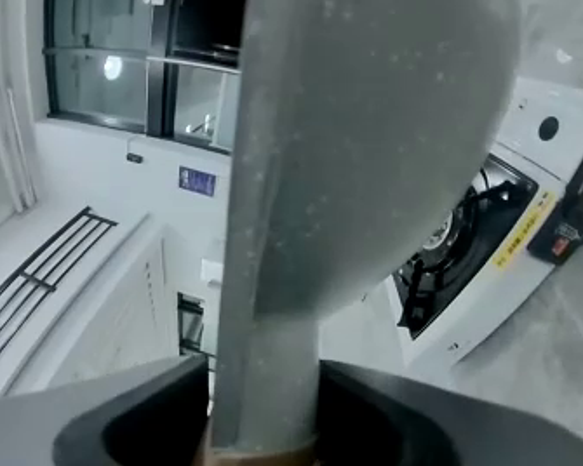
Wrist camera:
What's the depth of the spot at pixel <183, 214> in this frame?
That's 305.9 centimetres.

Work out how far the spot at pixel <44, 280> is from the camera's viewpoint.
The camera is 213.4 centimetres from the spot at pixel <44, 280>.

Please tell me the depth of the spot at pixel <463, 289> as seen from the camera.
Roughly 25.5 centimetres.

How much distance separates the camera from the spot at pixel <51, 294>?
It's 206.2 centimetres away.

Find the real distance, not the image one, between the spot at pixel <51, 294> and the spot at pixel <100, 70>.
They're about 264.6 centimetres apart.

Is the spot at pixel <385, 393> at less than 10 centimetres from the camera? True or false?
True.

